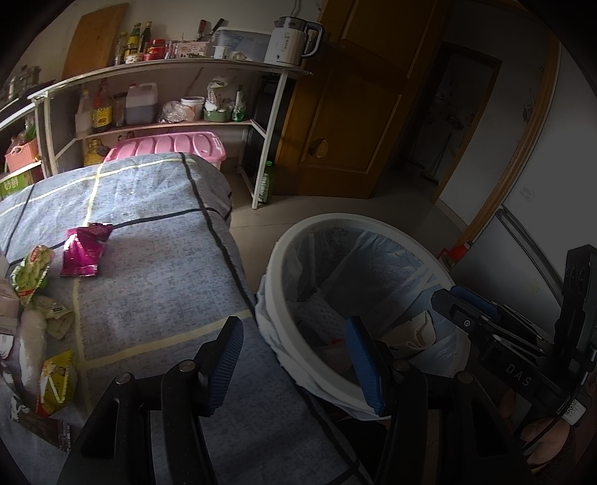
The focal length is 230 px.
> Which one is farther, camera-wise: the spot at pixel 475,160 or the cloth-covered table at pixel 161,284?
the spot at pixel 475,160
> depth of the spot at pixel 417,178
2711 mm
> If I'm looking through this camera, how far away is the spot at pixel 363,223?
301 mm
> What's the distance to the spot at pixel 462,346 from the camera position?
192 mm
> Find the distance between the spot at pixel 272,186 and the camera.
1262 mm
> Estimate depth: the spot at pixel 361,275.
342 mm
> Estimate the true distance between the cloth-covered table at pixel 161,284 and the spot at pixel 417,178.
3318 mm
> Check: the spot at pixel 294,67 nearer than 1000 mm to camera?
yes
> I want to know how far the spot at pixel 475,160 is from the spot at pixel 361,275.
2366 mm
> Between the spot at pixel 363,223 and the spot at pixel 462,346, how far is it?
204 mm
